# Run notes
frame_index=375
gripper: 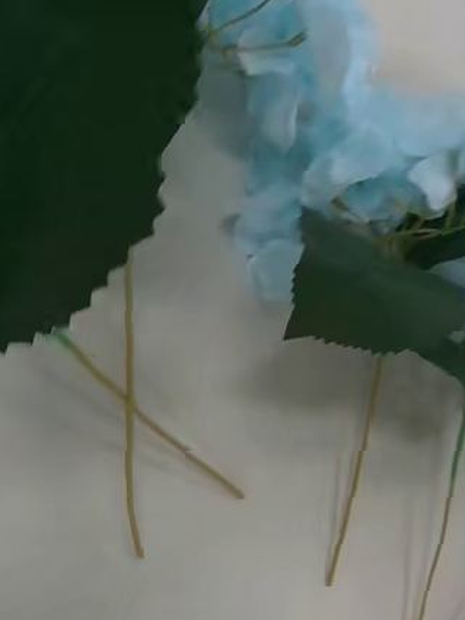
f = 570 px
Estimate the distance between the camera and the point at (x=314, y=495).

Maybe 33 centimeters.

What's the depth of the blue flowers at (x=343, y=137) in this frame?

About 26 centimeters.

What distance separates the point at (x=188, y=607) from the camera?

Somewhere near 29 centimeters.

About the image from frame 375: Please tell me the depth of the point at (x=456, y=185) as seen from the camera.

It's roughly 30 centimeters from the lens.

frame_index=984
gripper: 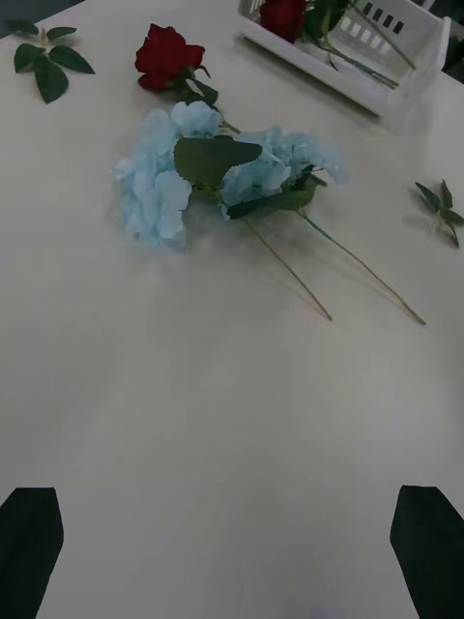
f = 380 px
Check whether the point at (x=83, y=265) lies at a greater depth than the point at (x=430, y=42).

No.

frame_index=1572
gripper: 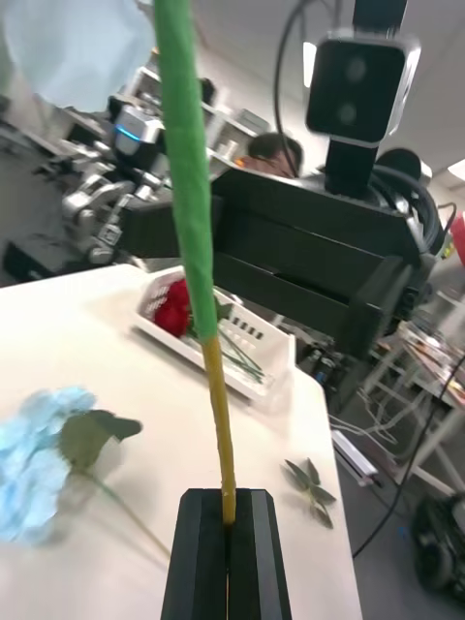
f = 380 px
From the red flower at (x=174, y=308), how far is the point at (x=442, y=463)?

Roughly 314 centimeters in a straight line.

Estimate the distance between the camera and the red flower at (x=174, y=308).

It's roughly 85 centimeters from the lens.

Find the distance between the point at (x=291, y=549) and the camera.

It's roughly 51 centimeters from the lens.

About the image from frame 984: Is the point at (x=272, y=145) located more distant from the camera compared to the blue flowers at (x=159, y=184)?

Yes.

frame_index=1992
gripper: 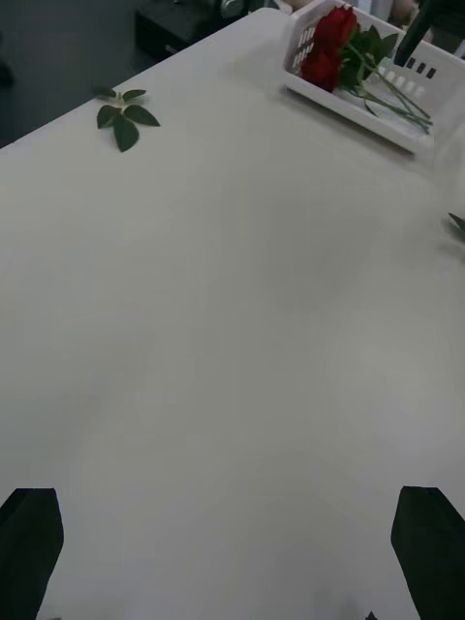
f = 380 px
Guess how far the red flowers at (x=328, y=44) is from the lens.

73 centimeters or so.

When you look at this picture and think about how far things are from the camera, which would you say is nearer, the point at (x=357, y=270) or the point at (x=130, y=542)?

The point at (x=130, y=542) is the nearer one.

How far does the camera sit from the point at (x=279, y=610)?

Roughly 30 centimeters from the viewpoint.

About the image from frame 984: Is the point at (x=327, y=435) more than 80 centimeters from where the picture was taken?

No.

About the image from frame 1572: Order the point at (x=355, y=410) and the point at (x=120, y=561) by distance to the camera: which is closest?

I'd say the point at (x=120, y=561).

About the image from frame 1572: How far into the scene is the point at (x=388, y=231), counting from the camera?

I'd say 17 centimeters.

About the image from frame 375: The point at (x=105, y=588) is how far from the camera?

Maybe 26 centimeters.

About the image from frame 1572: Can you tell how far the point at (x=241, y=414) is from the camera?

Maybe 76 centimeters.

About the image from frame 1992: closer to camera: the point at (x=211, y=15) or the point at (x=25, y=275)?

The point at (x=25, y=275) is nearer the lens.

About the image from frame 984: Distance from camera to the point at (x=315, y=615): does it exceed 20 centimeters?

Yes.

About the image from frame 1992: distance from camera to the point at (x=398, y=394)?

Somewhere near 44 centimeters.

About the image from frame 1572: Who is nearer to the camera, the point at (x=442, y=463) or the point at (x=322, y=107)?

The point at (x=322, y=107) sits closer.

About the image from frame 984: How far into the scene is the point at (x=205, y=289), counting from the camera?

The camera is 39 centimeters from the point at (x=205, y=289).

